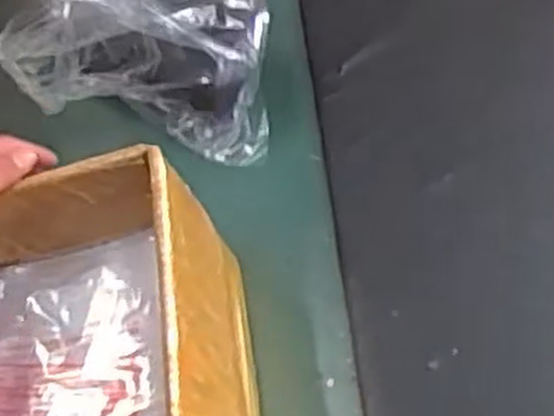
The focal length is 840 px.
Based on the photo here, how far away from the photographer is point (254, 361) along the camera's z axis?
0.819m

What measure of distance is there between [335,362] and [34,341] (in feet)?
0.879

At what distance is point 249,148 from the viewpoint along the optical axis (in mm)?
914

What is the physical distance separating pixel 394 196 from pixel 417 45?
18.2 centimetres

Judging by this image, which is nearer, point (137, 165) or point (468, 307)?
point (137, 165)

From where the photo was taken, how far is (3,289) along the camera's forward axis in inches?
32.11

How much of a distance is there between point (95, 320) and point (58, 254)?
0.074 meters

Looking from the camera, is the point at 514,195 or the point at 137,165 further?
the point at 514,195

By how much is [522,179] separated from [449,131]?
9.2 cm

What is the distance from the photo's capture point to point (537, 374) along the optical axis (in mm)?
730

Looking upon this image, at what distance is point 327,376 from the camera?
31.25 inches

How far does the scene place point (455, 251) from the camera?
80.5 cm

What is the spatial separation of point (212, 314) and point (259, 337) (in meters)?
0.149

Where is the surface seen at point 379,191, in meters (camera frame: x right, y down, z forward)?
(0.104, -0.017, 0.850)

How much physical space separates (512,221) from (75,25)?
49.5 centimetres

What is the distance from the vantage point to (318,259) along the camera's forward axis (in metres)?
0.851

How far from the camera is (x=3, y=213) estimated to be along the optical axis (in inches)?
29.08

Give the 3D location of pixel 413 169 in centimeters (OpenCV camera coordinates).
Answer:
(13.9, -3.9, 84.7)

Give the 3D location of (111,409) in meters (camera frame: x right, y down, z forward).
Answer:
(-0.136, 0.167, 0.761)

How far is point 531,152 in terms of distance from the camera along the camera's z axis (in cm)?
81.7
